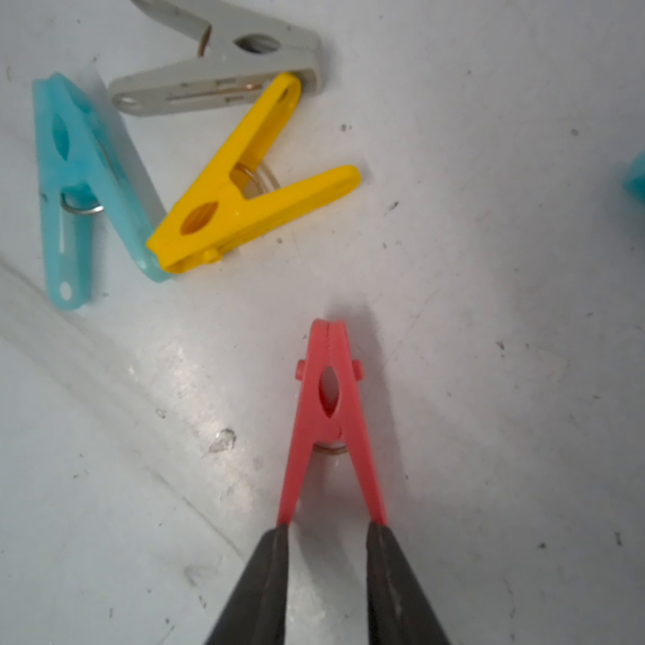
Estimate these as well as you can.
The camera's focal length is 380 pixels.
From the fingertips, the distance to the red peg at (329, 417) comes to 3 centimeters.
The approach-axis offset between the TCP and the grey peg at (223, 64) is 6 centimeters.
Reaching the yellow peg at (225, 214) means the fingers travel 3 centimeters to the left, 7 centimeters up and 4 centimeters forward.
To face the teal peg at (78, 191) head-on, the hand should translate 7 centimeters to the left and 7 centimeters up.
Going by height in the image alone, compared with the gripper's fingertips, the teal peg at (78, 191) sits higher.
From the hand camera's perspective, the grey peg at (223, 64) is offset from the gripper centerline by 10 centimeters up.
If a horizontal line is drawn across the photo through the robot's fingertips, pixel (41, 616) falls below it.
